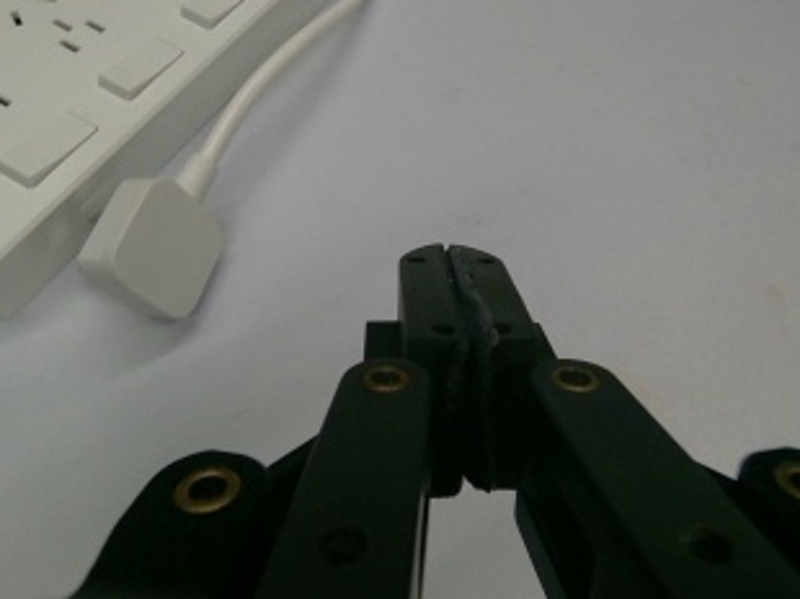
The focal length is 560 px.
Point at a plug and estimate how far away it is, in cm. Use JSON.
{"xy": [150, 251], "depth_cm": 16.3}
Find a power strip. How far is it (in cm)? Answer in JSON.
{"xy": [40, 99], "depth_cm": 18.7}
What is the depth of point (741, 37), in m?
0.292
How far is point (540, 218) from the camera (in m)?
0.223
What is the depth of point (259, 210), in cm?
20.7
